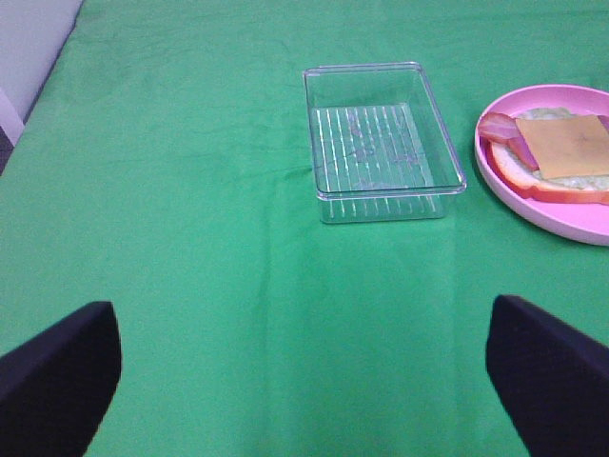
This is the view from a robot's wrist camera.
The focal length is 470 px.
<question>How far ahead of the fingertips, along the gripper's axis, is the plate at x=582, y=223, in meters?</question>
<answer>0.299</answer>
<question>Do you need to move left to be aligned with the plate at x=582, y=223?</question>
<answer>No.</answer>
